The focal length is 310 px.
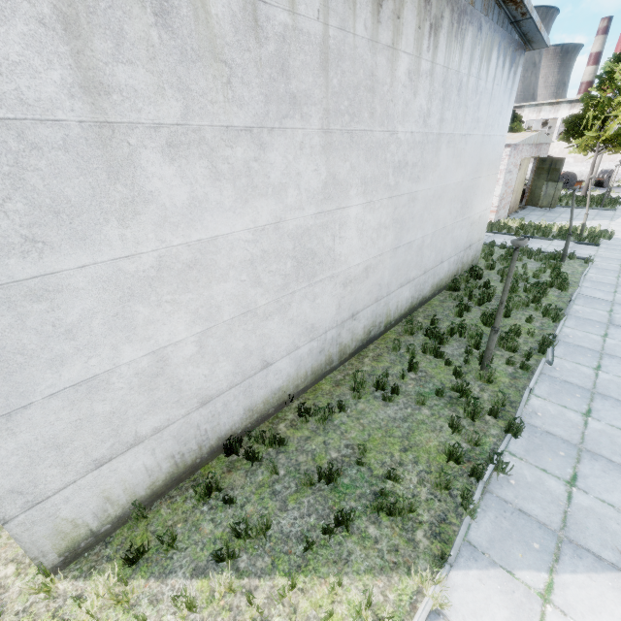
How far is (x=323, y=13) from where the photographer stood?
4.63m

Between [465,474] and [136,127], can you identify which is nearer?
[136,127]

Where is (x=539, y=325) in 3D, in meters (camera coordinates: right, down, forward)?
(7.02, 0.46, 9.54)

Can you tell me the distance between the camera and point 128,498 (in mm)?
4652

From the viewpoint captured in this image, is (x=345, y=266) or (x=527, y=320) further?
(x=527, y=320)

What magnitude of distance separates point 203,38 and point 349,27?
9.21 ft

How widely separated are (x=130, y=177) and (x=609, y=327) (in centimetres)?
1260

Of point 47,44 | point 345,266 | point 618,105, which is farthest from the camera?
point 618,105

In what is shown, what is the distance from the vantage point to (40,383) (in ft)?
11.2

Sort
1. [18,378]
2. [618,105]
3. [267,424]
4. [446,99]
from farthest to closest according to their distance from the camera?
[618,105]
[446,99]
[267,424]
[18,378]

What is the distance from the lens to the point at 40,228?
3049 millimetres

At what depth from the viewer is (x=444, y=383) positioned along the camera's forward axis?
7.33m

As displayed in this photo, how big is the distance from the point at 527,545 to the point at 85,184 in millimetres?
7114

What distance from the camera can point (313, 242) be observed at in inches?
234

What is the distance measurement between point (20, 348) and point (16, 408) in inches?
27.3

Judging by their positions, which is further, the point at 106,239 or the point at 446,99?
the point at 446,99

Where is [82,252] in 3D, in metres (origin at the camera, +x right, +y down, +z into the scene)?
(-2.46, -0.62, 3.36)

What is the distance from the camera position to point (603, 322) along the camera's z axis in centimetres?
957

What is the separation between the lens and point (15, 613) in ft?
12.6

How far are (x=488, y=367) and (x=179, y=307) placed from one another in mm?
6657

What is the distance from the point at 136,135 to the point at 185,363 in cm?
301

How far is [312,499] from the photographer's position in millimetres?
4996

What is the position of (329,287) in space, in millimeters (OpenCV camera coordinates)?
(410, -494, 6723)
